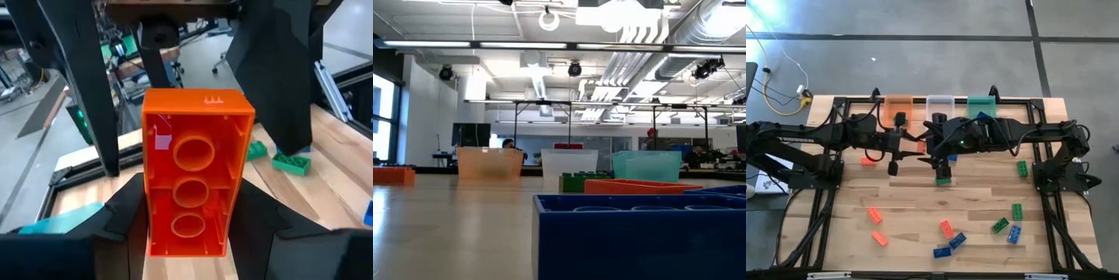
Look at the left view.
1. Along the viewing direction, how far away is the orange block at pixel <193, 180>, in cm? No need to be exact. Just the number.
9
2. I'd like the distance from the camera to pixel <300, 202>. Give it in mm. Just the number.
445
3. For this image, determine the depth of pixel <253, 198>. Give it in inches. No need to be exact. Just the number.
3
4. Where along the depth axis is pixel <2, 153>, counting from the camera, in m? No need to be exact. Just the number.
3.02
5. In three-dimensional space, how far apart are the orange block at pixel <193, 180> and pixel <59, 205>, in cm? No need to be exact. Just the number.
63
